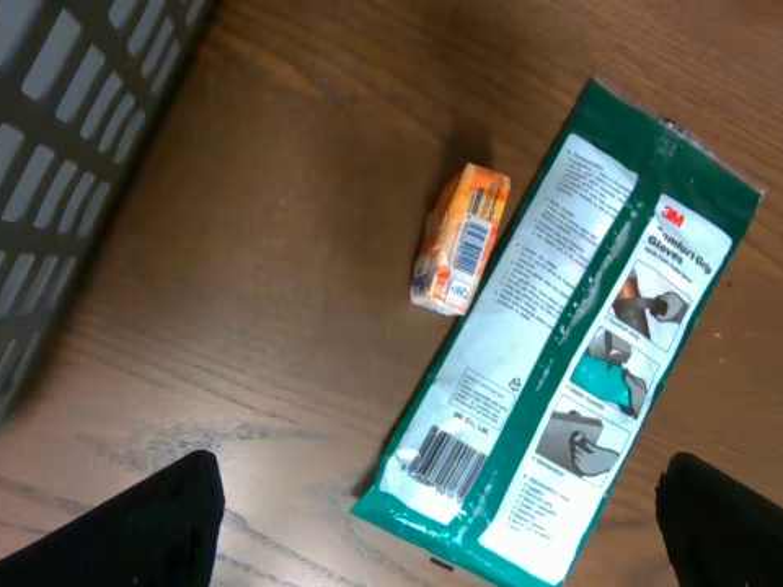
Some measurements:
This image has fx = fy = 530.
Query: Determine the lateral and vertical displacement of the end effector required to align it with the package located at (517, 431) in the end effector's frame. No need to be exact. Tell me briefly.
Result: You'd move 5 centimetres right and 14 centimetres down.
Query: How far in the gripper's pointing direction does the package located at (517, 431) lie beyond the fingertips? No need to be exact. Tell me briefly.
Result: Approx. 17 centimetres.
